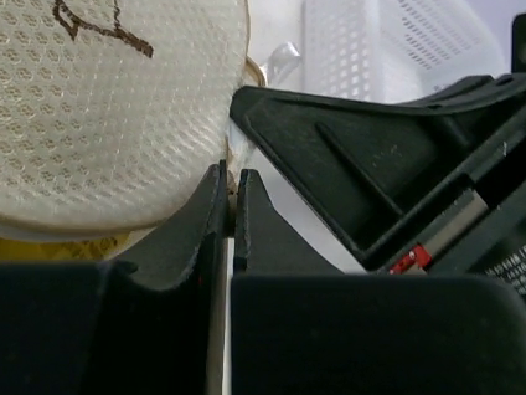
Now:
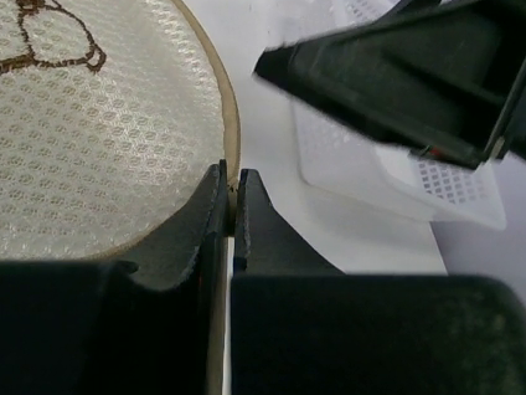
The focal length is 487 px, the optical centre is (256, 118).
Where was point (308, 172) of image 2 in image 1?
hidden
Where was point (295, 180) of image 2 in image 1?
hidden
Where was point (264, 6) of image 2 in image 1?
out of view
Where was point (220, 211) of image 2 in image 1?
on the gripper
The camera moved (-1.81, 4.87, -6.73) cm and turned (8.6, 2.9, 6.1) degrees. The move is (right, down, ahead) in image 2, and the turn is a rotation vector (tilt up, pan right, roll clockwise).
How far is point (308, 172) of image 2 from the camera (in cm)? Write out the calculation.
In image 1: hidden, so can't triangulate
Estimated depth ~ 49.5 cm
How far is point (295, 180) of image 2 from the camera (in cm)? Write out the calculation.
In image 1: hidden, so can't triangulate
Estimated depth ~ 49.7 cm
